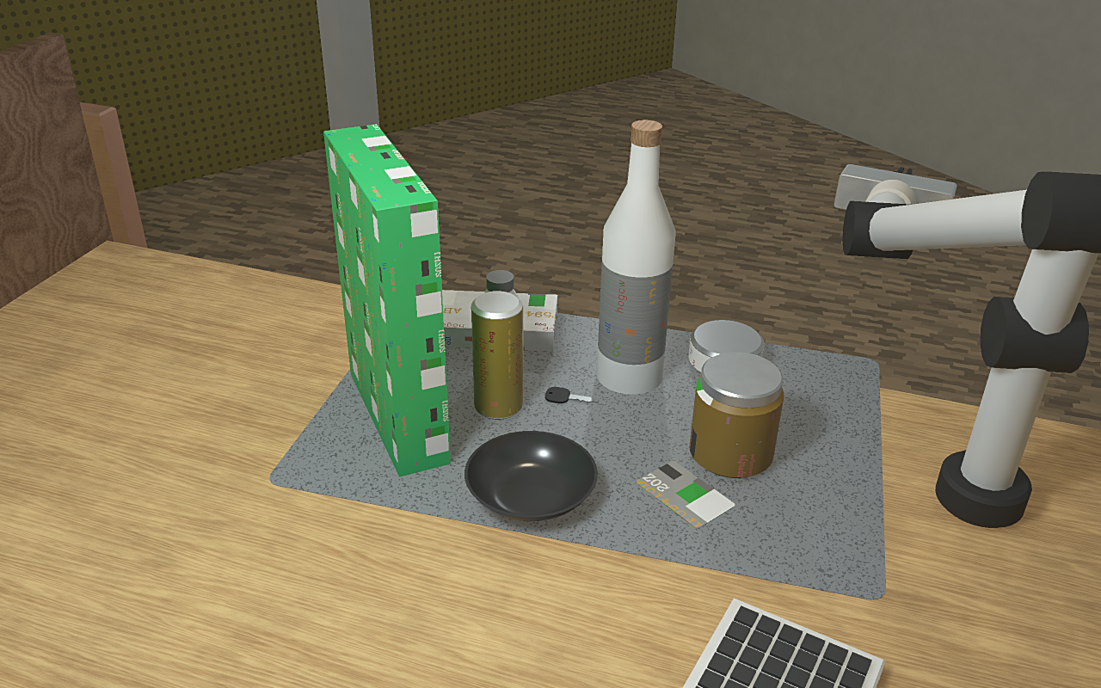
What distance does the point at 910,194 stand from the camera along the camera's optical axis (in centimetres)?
121.1

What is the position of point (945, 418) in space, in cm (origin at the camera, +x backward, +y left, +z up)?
(-110.6, -43.3, -8.1)

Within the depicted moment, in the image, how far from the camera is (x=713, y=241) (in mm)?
3515

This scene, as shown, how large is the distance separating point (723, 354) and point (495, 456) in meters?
0.252

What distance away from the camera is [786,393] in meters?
1.139

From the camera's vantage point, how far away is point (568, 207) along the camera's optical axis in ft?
12.223

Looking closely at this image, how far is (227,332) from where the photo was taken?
123.0 centimetres

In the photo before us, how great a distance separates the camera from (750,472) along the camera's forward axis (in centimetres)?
100.5

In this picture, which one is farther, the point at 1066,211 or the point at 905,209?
the point at 905,209

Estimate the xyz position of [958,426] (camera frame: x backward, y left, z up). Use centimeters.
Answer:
(-109.3, -44.2, -9.0)

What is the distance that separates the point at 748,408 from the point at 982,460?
22.0 cm

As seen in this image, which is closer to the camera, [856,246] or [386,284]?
[386,284]

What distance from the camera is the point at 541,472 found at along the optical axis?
3.317ft

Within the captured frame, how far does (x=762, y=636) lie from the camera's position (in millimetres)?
824

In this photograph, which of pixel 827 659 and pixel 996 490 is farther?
pixel 996 490

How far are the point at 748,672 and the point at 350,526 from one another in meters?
0.387

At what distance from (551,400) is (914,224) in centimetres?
42.1
